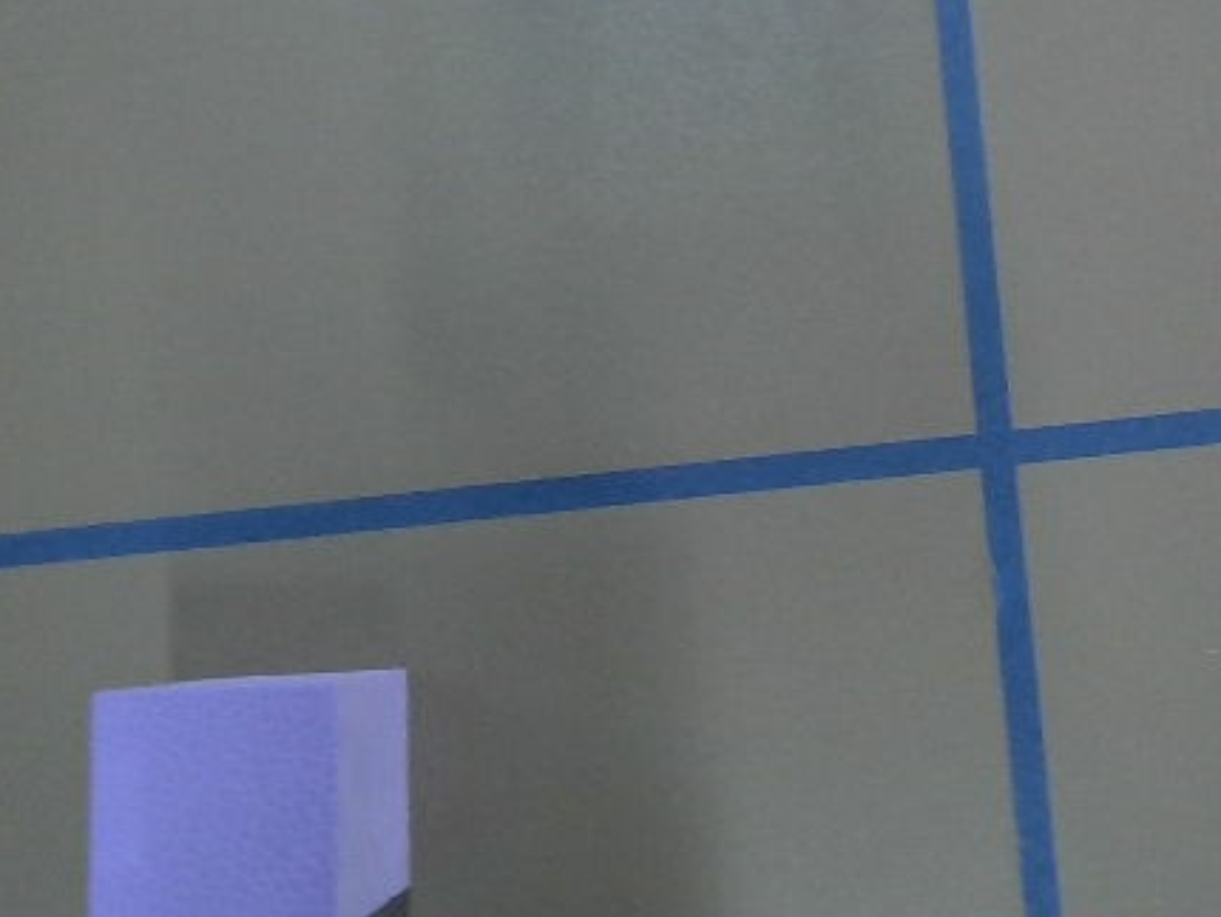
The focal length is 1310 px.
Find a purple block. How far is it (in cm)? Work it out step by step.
Location: (251, 804)
Endpoints: (93, 815), (408, 803)
Apparent size = √((408 − 93)² + (815 − 803)²) = 315 px
True size ≈ 8.1 cm
Distance = focal length × true size / apparent size = 1310 × 8.1 / 315 = 33.7 cm
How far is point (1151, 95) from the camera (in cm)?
38.0
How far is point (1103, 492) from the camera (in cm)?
37.0
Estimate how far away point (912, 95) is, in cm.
38.3
